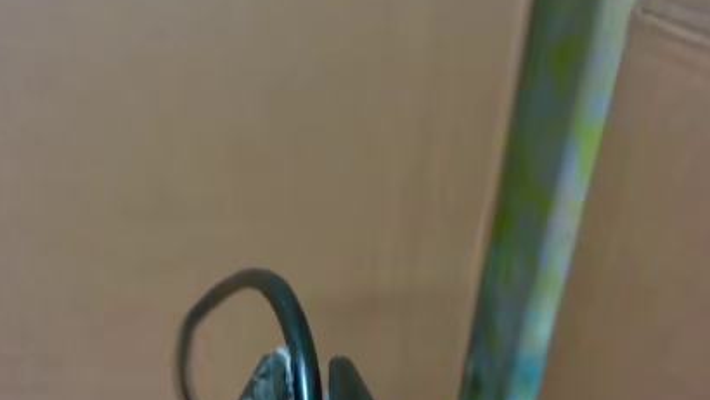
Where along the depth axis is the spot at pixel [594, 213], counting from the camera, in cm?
about 42.8 centimeters
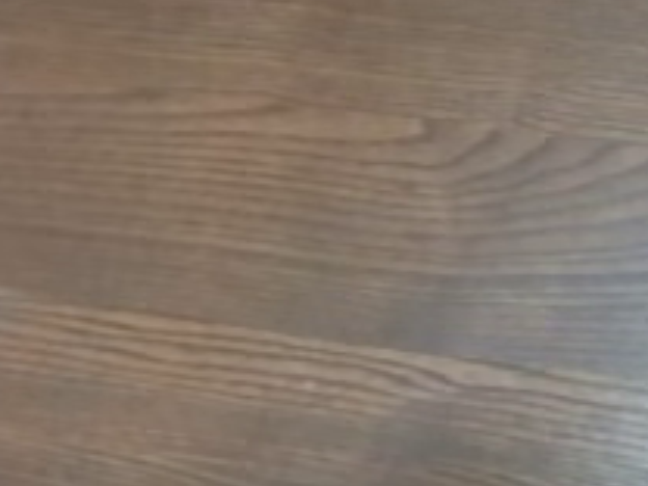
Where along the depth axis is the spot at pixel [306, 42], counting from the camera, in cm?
about 57.1 centimeters
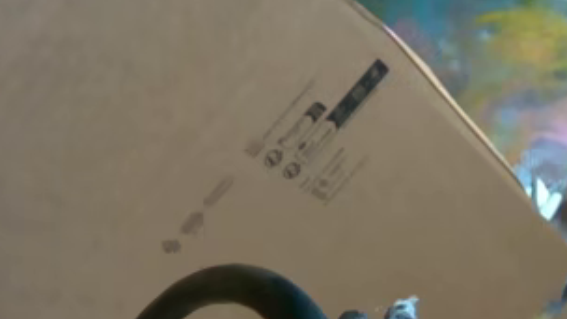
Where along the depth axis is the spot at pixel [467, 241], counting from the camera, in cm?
about 70.2 centimeters
